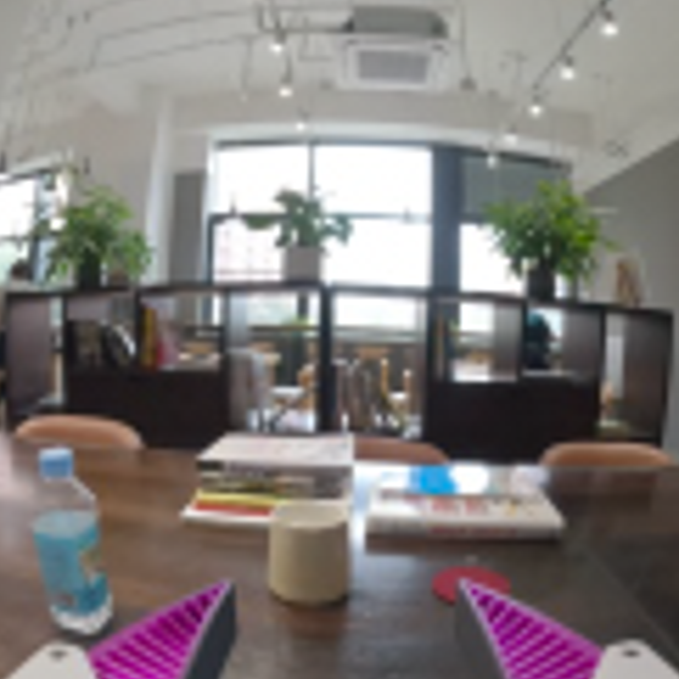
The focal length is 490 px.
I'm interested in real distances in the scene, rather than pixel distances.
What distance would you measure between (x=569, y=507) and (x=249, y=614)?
0.56 m

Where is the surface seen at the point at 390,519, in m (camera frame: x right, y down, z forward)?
(0.068, 0.239, 0.626)

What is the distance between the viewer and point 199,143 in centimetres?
633.6

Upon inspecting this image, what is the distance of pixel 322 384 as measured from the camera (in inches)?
70.42

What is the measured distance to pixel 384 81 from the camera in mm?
3748

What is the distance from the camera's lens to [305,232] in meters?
2.10

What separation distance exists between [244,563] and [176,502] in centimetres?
23.8

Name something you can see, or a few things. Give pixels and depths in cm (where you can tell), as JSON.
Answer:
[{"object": "pale cream cup", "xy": [311, 547], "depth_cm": 44.4}, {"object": "clear blue-tinted glass", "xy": [70, 563]}]

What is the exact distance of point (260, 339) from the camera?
6.03 metres

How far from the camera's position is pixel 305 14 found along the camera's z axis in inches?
158.07

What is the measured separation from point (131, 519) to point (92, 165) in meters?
6.46

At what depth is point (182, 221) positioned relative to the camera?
6366mm

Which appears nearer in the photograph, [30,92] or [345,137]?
[30,92]

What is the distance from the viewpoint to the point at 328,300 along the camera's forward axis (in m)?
1.79

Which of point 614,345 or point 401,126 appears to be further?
point 401,126

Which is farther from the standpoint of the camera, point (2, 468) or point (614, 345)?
point (614, 345)

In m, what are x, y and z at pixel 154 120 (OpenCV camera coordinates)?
(-2.391, -2.937, 5.665)

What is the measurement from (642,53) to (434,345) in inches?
167.11
